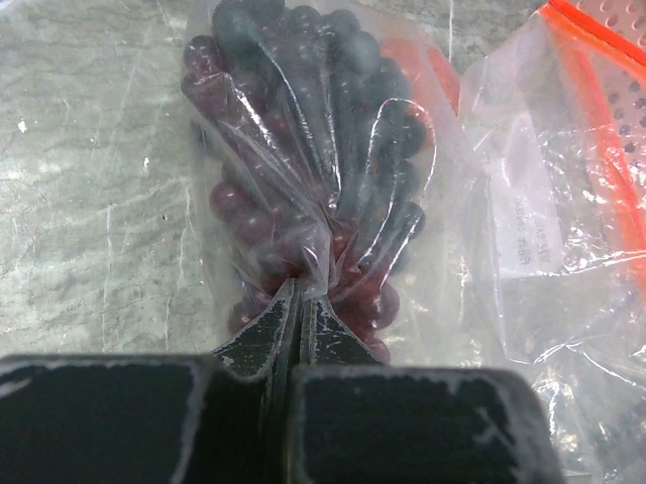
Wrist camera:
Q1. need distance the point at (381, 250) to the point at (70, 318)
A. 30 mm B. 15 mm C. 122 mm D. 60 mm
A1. C

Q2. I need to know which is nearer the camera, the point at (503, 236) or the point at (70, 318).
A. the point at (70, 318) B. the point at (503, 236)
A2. A

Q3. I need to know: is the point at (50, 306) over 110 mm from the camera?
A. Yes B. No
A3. A

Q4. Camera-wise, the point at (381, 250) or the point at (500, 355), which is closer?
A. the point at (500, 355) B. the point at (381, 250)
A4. B

